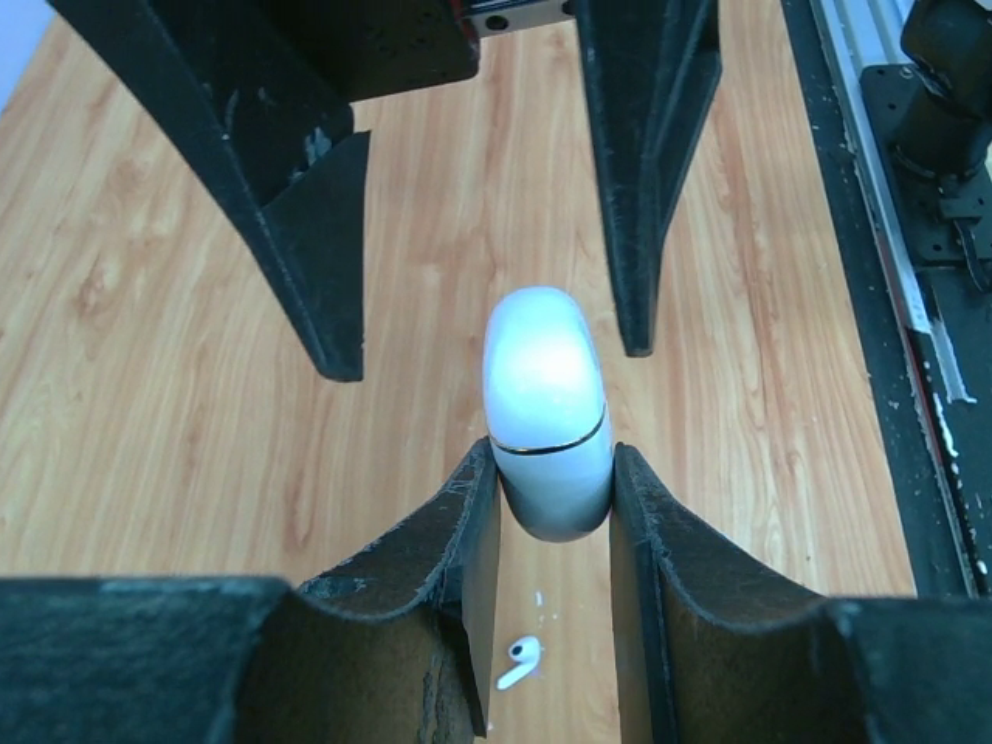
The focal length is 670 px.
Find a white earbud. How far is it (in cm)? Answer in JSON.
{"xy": [523, 651], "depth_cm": 36.2}
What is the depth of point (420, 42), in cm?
16.1
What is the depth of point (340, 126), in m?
0.17
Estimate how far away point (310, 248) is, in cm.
15.5
